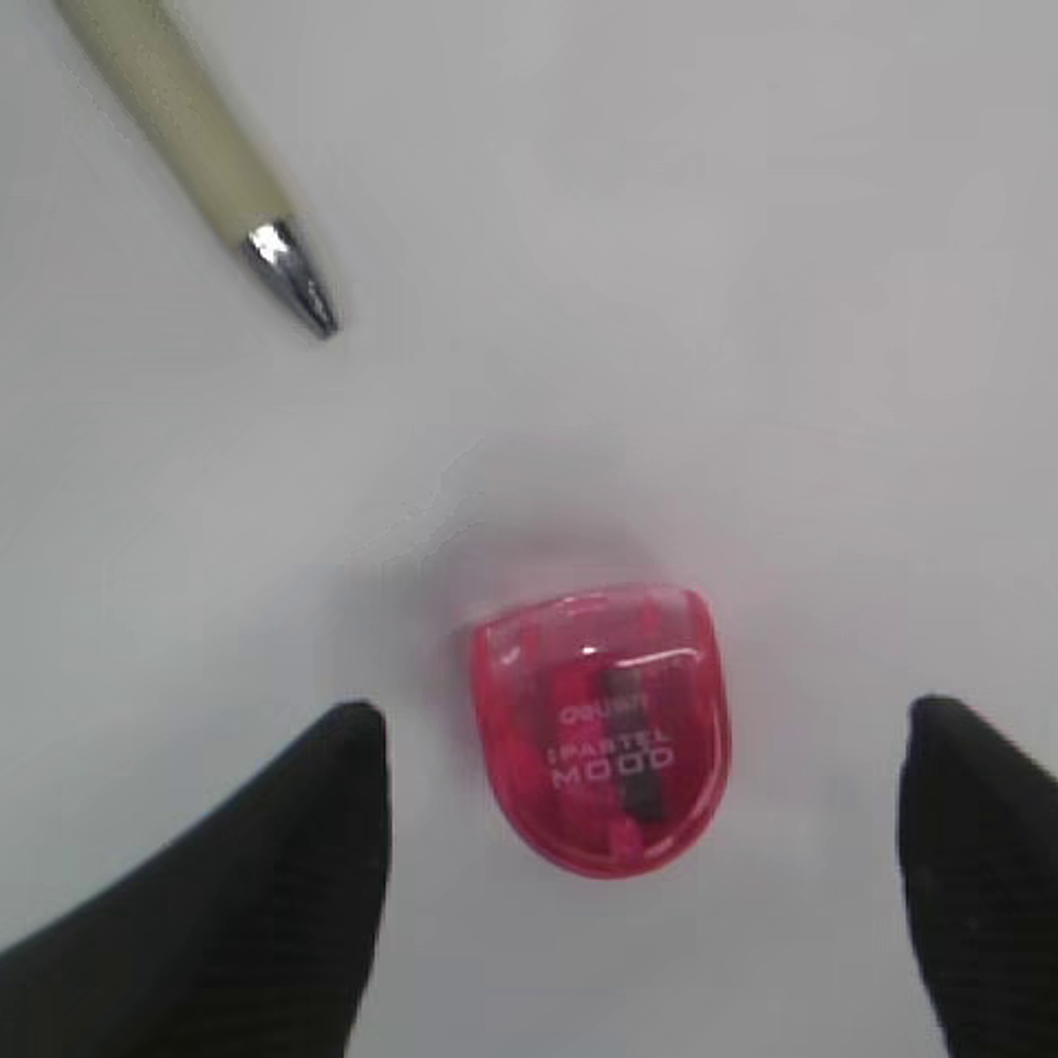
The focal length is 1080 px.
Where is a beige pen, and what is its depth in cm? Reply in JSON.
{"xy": [133, 38], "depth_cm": 14.0}
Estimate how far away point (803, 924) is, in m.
0.178
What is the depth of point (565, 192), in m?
0.157
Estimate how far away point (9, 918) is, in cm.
16.5
